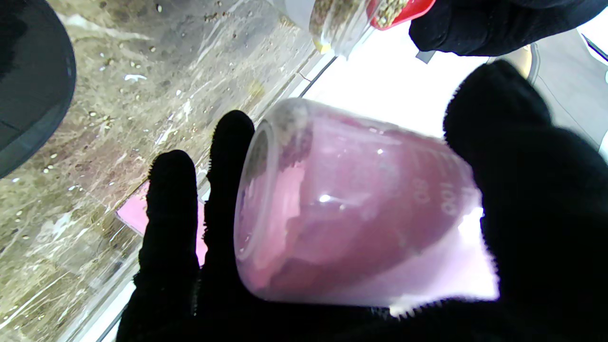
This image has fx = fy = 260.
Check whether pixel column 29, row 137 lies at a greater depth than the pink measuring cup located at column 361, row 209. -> yes
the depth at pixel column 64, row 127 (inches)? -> About 4.9 in.
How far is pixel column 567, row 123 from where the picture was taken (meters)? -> I'd estimate 0.705 m.
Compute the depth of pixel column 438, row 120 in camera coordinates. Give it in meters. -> About 0.602 m from the camera.
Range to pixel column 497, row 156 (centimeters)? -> Depth: 5.8 cm.
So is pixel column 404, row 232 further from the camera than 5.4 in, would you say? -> no
